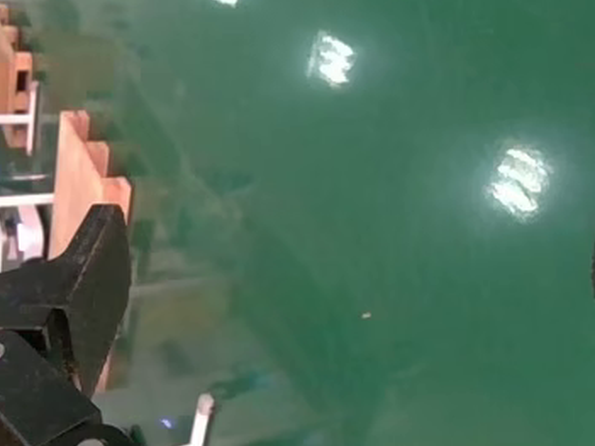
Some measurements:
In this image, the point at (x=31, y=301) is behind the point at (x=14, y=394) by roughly 2.6 cm.
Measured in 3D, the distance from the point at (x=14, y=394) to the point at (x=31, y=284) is 3.4 cm.
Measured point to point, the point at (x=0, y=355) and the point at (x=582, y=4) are 36.7 cm apart.
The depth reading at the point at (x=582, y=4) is 38.6 cm.
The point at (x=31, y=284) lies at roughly 12.9 cm from the camera.
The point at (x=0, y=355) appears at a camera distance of 10.7 cm.
